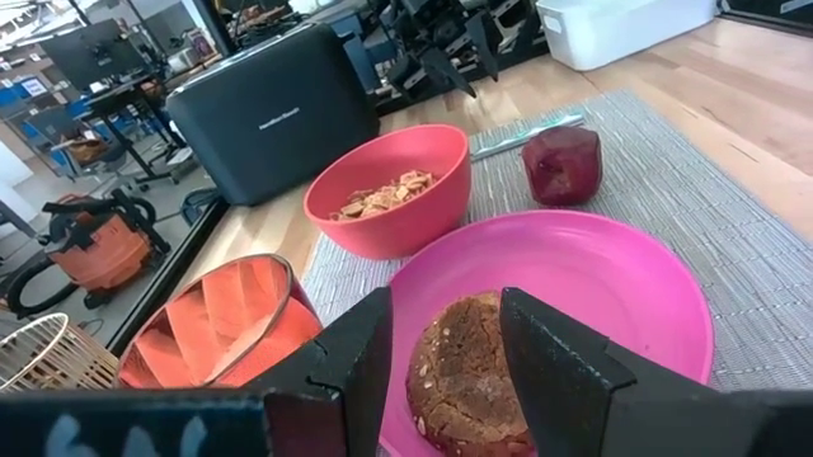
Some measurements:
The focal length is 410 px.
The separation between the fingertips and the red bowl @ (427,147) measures 312 millimeters.
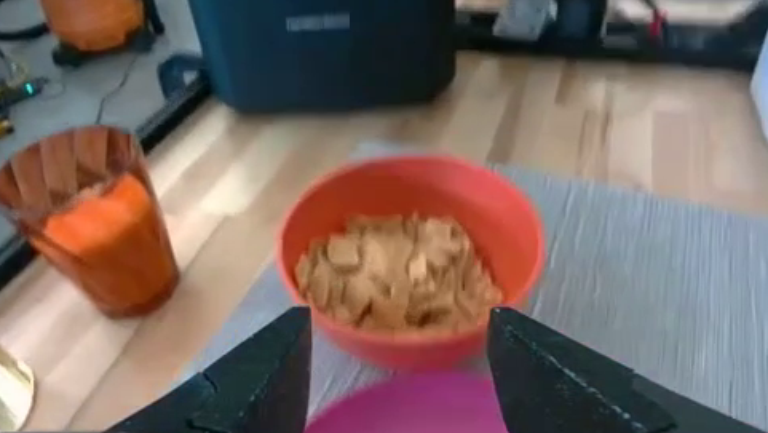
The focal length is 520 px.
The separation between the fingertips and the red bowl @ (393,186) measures 255 millimeters.
